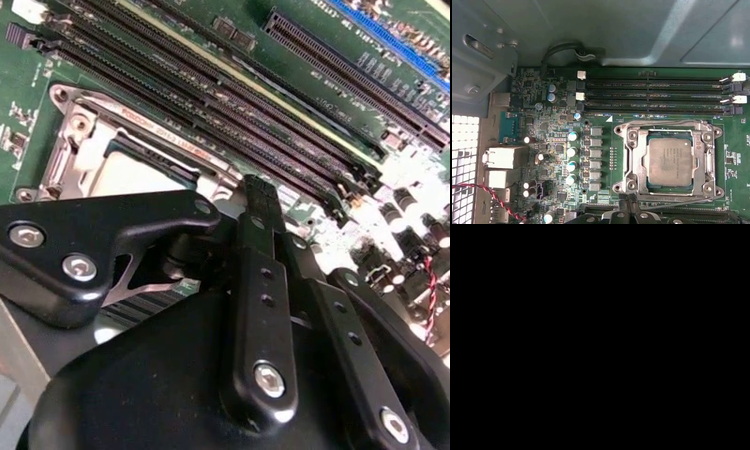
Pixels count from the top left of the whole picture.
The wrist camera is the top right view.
The estimated depth of the silver cpu cover seen at (631, 158) from the camera is 17.2 cm.
The distance from the camera to the point at (533, 191) is 17.0 cm.
Out of the point at (461, 40) and the point at (630, 189), closest to the camera is the point at (461, 40).
The range from the camera to the point at (626, 64) is 18.6 cm.
The 3D distance between the silver cpu cover seen at (631, 158) and the point at (453, 70) comes to 14.7 cm.
The point at (486, 138) appears at a camera distance of 16.0 cm.
